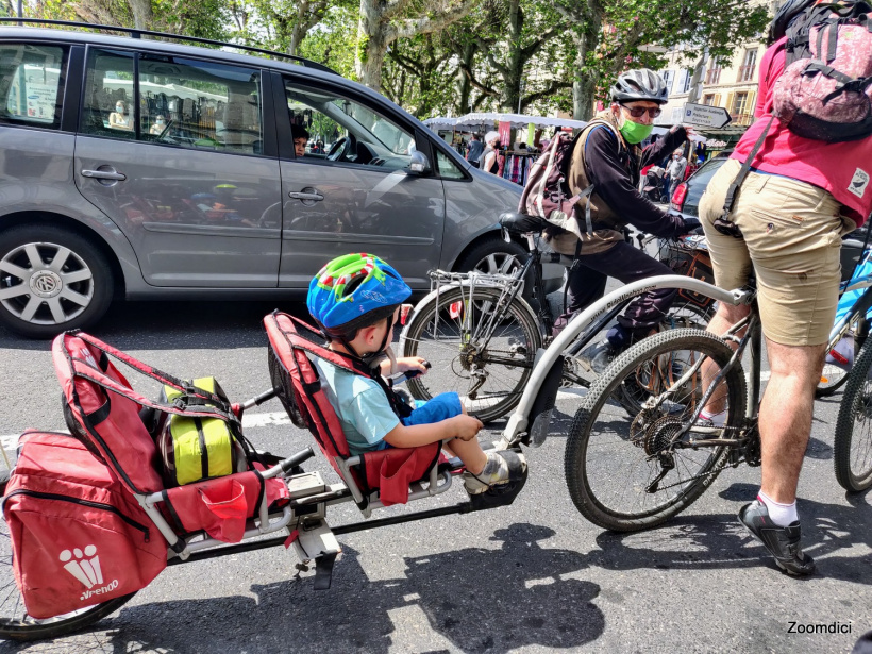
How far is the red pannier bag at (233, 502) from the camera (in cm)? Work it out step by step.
Edge pixels: (173, 522), (288, 495)
Real span ≈ 32.4 cm
Span in pixels = sqrt((288 - 173)^2 + (522 - 495)^2) = 118 px
Focal length ≈ 670 px
Distance = focal length * real span / span in pixels = 670 * 32.4 / 118 = 184.0 cm
